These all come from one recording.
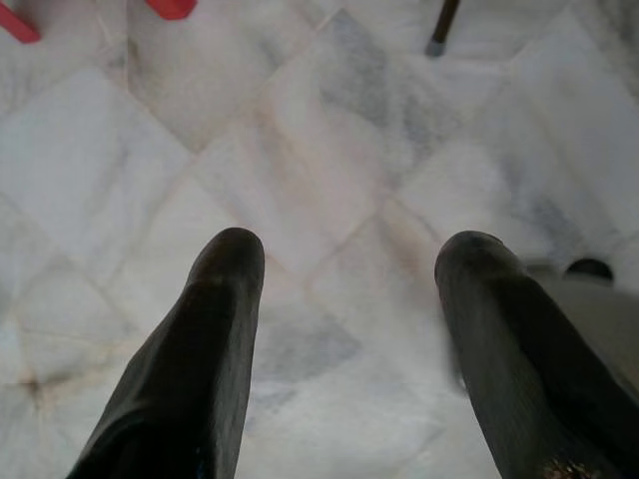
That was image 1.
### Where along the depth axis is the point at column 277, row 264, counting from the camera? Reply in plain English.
It's 659 millimeters away.

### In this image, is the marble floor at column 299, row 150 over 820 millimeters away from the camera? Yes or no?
No.

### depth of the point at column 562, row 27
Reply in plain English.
It's about 592 millimeters away.

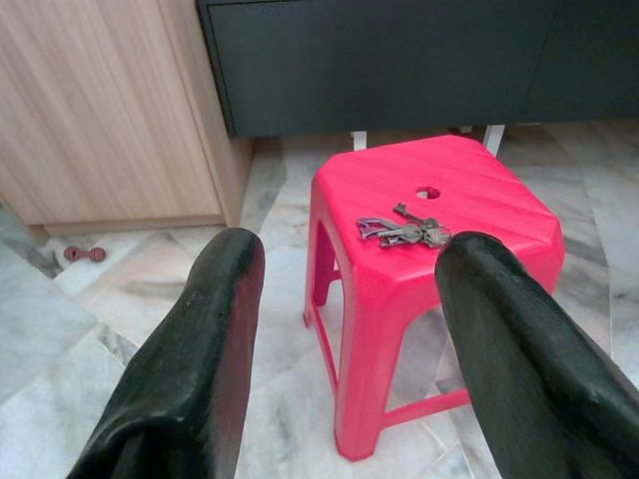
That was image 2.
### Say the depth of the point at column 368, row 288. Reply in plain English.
That's 443 millimeters.

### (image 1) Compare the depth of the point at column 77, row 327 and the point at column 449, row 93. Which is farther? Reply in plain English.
The more distant is the point at column 77, row 327.

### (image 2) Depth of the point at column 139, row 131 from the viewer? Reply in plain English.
Approximately 889 millimeters.

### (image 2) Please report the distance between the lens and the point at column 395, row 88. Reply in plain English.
Around 1002 millimeters.

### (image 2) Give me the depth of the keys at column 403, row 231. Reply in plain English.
Estimated at 462 millimeters.

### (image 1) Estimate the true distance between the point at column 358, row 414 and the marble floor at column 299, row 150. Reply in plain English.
It's about 437 millimeters.

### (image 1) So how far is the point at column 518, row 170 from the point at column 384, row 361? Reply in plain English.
It comes to 360 millimeters.

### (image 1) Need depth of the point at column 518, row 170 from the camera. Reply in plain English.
I'd estimate 605 millimeters.

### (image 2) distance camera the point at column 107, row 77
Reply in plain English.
Maybe 802 millimeters.

